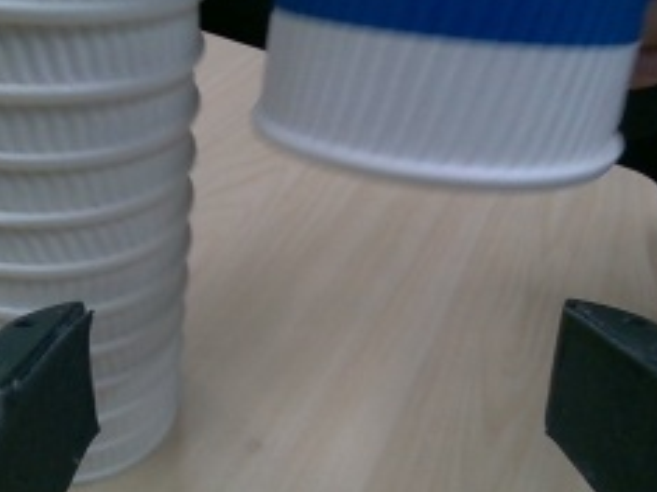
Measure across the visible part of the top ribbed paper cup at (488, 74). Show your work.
Real size: about 6.5 cm
Opposite edges: (266, 74), (630, 74)
Size in pixels = 630 - 266 = 364 px
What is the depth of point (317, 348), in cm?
27.2
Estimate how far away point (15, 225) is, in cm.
13.7
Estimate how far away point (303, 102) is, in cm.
11.3
